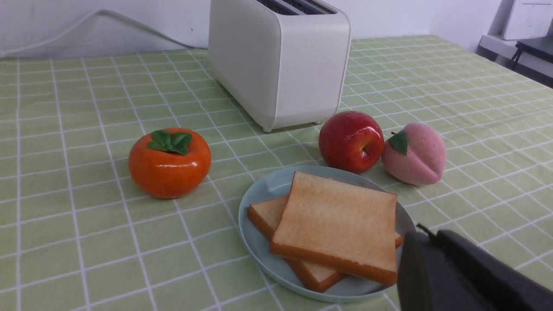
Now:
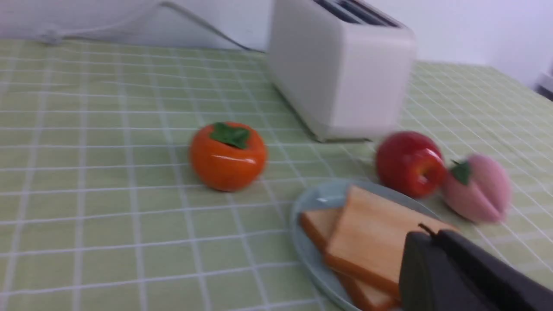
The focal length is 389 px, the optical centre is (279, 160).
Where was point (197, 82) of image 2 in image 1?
[137, 90]
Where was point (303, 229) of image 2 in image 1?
[251, 222]
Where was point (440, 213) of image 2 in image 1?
[383, 182]
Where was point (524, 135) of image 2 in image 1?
[466, 96]
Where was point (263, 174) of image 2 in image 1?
[210, 174]
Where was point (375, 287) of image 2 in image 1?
[320, 264]
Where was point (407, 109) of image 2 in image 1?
[352, 87]
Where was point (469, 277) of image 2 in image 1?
on the gripper
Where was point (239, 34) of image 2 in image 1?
[177, 35]
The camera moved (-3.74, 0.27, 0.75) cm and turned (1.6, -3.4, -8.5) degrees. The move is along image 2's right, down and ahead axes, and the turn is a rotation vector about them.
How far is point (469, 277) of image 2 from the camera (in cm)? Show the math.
Match in image 1: it moves with the camera, so can't triangulate
Depth by eye ≈ 9.1 cm
